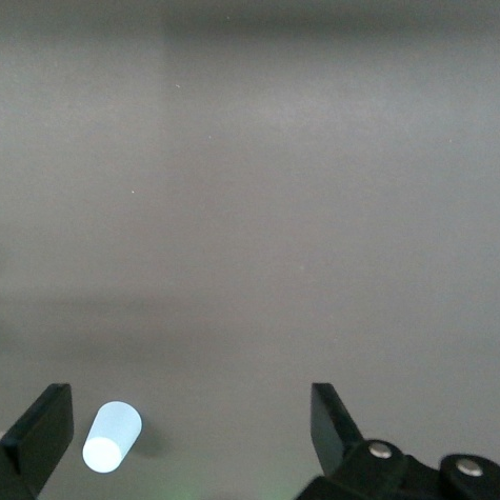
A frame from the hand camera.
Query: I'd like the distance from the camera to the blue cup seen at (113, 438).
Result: 57.8 cm.
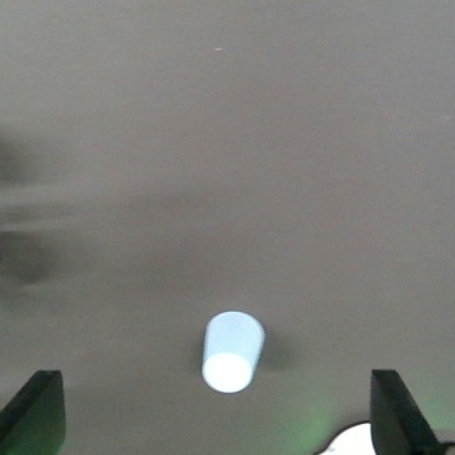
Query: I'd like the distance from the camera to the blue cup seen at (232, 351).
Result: 62.4 cm.
